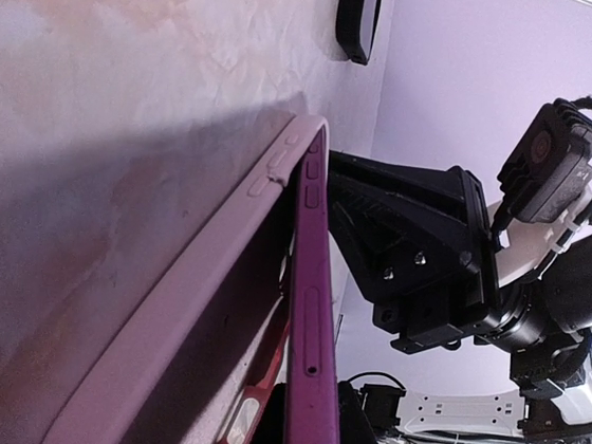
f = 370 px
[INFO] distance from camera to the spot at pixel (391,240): 0.183m.
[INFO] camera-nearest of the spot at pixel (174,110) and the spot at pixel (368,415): The spot at pixel (174,110).
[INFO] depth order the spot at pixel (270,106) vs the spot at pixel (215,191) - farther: The spot at pixel (270,106).
